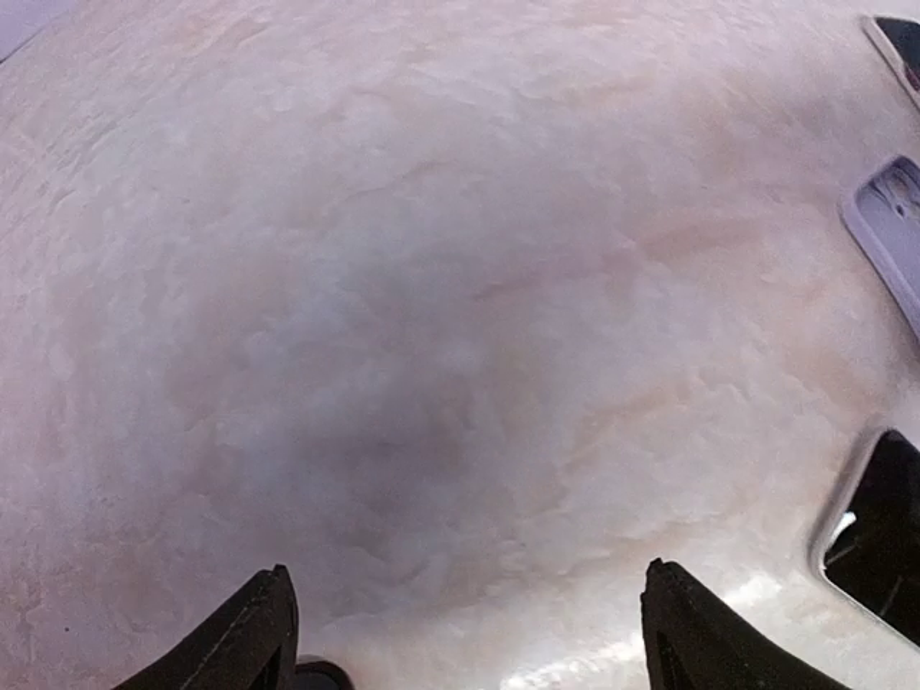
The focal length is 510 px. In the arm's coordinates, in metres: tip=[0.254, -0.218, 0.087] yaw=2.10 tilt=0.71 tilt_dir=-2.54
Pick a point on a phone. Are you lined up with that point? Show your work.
Phone: pixel (867, 542)
Going straight down, the gripper lands at: (480, 543)
Error right in the image: about 0.161 m
Error up in the image: about -0.019 m
Image right, in the arm's axes = (cos(yaw), sin(yaw)) = (cos(2.10), sin(2.10)) = (-0.505, 0.863)
Image up, in the arm's axes = (-sin(yaw), cos(yaw)) = (-0.863, -0.505)
Move = error right * image right + error up * image up = 0.161 * (-0.505, 0.863) + (-0.019) * (-0.863, -0.505) = (-0.065, 0.149) m
Goal = tip + move = (0.254, -0.218) + (-0.065, 0.149) = (0.189, -0.069) m
Distance to move = sqrt((-0.065)^2 + 0.149^2) = 0.163 m
Lined up (within 0.02 m)? 0.163 >= 0.02, so no
